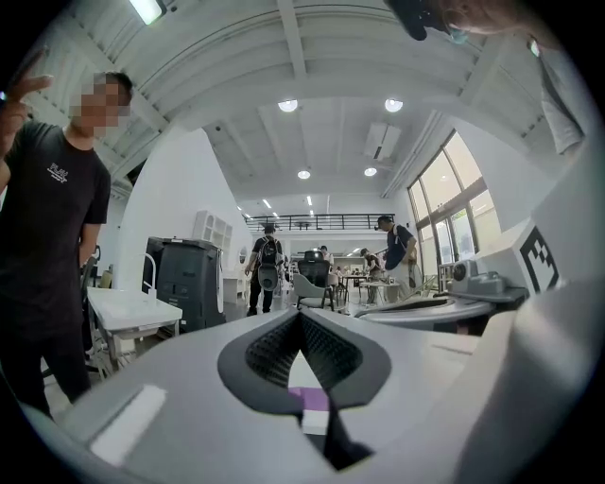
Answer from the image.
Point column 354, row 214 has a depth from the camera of 256 in.
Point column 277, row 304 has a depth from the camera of 128 in.
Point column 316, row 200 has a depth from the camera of 278 in.
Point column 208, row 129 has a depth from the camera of 158 in.
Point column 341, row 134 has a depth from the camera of 178 in.
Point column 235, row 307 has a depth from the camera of 102 in.
